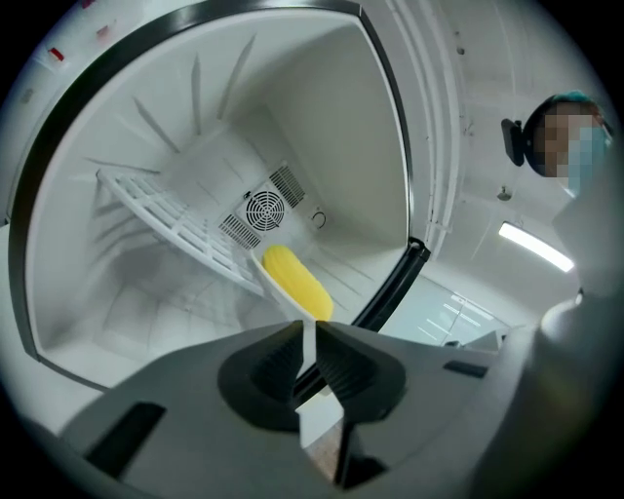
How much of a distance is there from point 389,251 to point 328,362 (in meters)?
0.266

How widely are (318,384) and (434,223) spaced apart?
92.46 inches

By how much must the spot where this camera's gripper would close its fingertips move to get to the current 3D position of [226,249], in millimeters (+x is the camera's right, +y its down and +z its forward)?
(-112, -53, 57)

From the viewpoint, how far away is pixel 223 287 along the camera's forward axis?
0.286m

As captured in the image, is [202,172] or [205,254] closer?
[205,254]

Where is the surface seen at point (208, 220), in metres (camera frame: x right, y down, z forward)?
(-0.169, -0.047, 0.211)

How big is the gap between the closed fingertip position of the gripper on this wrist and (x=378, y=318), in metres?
0.201

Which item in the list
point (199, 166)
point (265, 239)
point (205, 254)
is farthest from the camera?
point (265, 239)

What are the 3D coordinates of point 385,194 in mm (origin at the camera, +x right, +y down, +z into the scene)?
(120, -89, 215)

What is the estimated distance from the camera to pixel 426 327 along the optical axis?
1919 mm

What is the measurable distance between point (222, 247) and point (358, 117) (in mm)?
229

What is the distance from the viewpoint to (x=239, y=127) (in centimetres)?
18.7

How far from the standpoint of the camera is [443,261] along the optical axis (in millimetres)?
2199

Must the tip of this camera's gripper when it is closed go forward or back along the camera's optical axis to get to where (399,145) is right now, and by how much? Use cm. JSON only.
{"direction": "forward", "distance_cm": 2.7}

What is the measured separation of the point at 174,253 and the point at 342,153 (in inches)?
12.99

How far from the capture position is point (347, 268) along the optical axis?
1.043 ft

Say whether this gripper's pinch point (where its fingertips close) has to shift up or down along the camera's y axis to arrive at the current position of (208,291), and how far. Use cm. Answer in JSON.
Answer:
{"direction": "down", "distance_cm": 3.6}

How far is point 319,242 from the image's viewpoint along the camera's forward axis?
0.393m

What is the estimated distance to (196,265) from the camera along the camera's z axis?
236 millimetres

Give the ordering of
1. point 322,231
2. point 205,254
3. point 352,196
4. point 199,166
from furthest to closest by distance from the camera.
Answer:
point 322,231 → point 352,196 → point 199,166 → point 205,254

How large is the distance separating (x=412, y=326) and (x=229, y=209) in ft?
9.668

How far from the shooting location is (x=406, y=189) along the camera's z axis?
0.598ft

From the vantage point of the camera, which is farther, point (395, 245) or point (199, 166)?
point (395, 245)

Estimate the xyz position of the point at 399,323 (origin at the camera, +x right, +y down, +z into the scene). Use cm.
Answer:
(152.6, 127.9, 217.4)

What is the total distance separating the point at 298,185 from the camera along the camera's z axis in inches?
11.91

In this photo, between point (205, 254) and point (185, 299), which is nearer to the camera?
point (205, 254)

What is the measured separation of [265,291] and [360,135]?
22.5 cm
